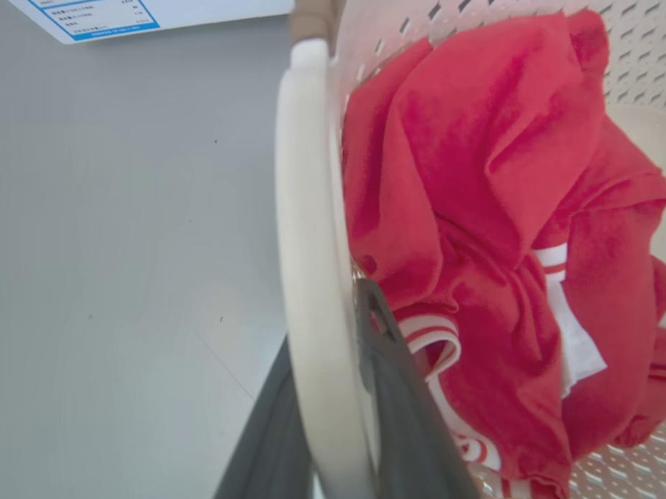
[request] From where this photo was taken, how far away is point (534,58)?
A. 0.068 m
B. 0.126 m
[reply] B
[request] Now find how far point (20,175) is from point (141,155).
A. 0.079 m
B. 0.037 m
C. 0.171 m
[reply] A
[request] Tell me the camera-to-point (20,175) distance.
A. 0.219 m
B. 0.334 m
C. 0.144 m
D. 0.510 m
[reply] A
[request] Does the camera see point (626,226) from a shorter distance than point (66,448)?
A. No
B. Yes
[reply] B
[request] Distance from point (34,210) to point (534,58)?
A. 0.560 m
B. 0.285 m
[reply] B
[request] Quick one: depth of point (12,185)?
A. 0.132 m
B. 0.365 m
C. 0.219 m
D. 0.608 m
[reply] C
